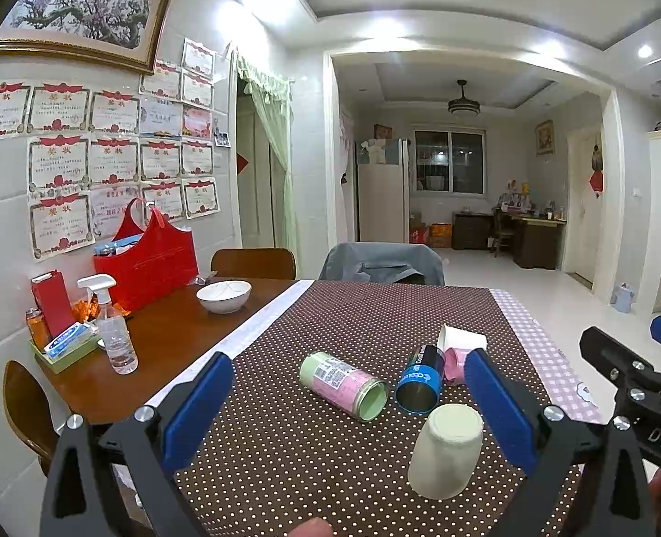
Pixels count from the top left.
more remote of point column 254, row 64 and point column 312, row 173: Point column 312, row 173.
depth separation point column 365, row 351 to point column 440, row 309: 0.17 m.
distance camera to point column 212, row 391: 0.09 m.
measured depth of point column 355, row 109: 3.80 m.
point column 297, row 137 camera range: 2.42 m.
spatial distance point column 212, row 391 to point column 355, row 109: 4.45 m.
